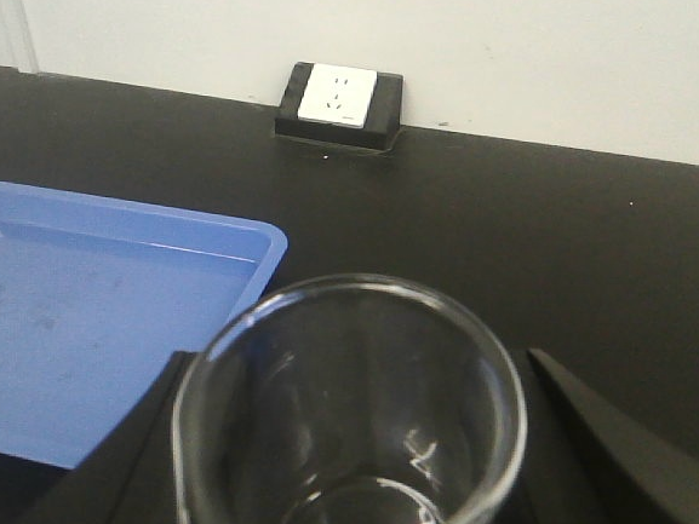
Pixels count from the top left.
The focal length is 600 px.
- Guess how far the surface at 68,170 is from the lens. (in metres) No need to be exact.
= 0.67
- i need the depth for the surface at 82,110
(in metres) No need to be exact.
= 0.80
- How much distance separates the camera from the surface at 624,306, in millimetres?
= 503
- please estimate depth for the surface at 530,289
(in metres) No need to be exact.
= 0.52
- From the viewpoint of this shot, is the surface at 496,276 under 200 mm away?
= No.
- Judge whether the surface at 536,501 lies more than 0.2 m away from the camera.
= No.
